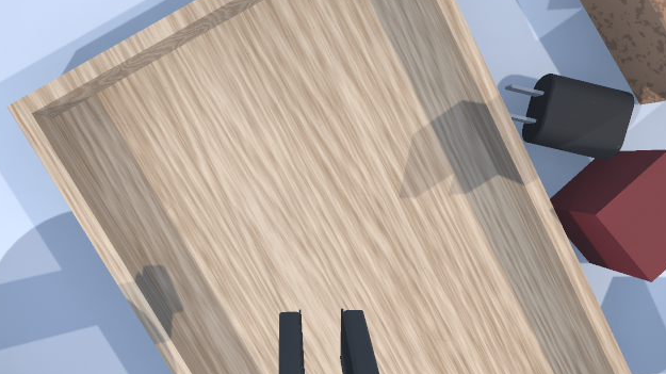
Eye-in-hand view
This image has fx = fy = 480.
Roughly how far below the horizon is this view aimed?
82°
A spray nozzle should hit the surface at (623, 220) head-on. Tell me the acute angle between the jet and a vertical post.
0°
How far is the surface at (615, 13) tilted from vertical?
0°
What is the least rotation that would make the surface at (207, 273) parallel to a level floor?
0°
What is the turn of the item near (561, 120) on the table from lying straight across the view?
13°
